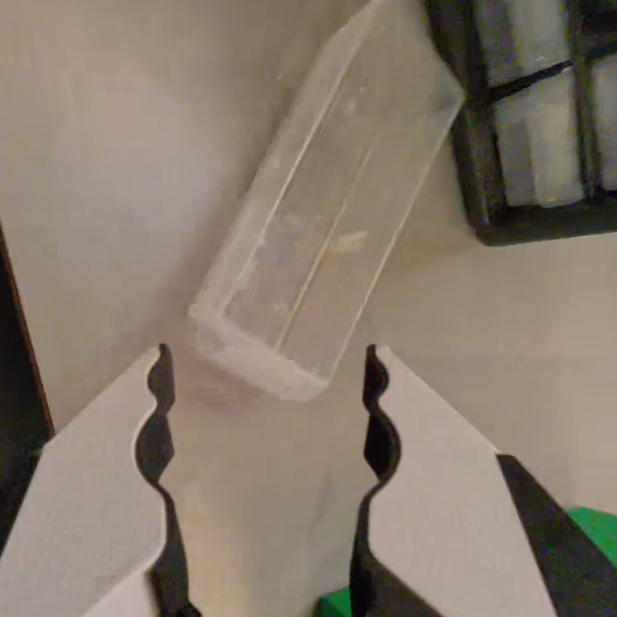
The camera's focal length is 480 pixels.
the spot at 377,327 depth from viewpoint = 0.26 metres.
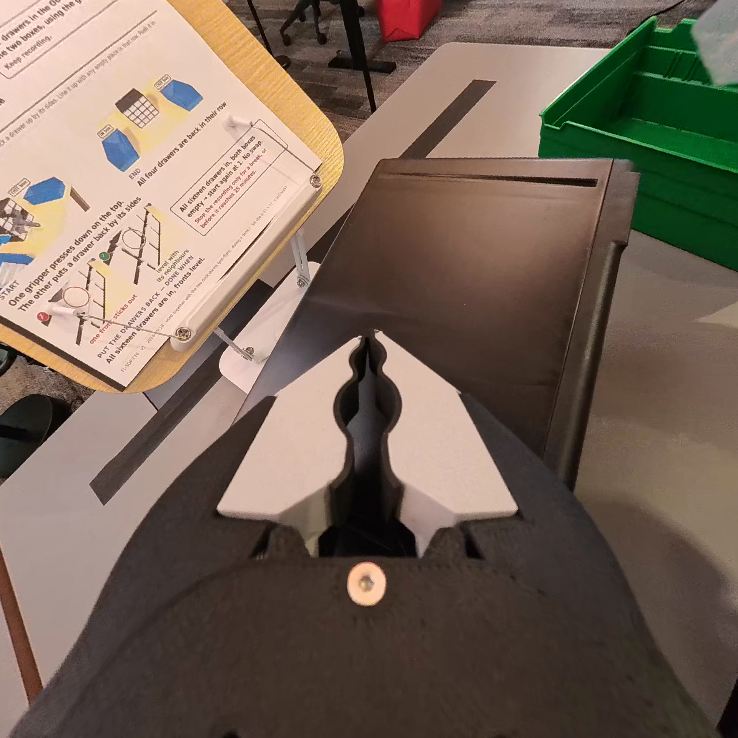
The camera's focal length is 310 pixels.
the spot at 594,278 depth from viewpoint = 0.15 metres.
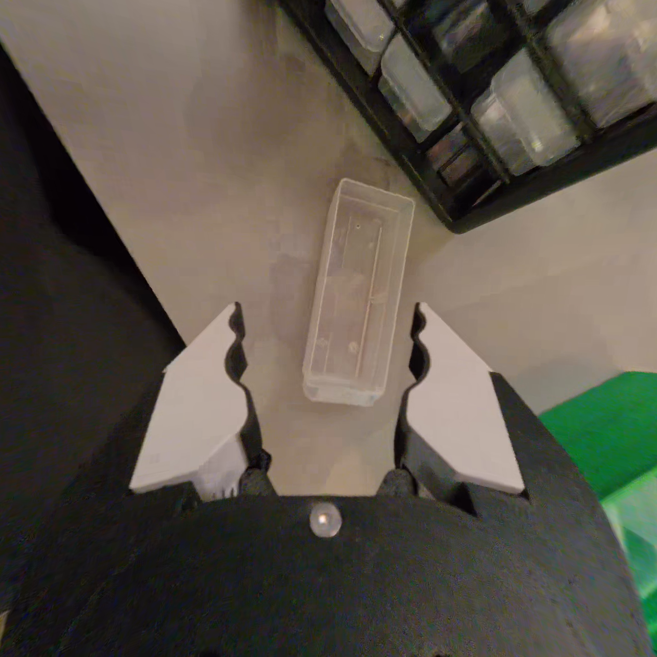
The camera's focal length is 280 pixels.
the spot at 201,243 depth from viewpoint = 0.20 metres.
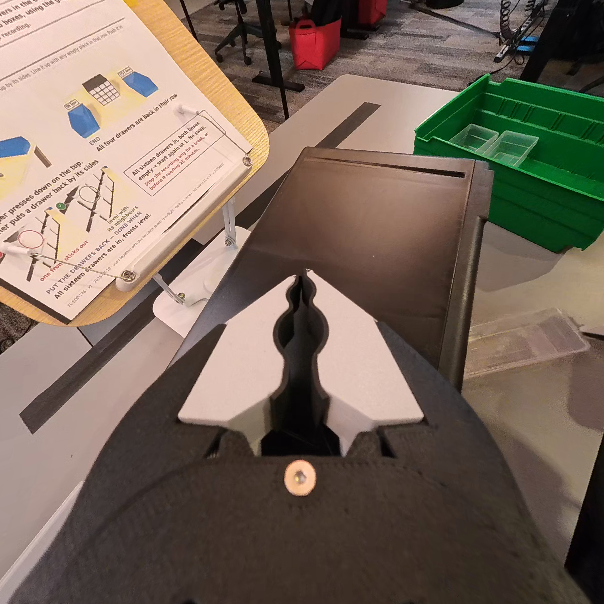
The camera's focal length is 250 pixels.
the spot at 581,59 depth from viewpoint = 1.69 metres.
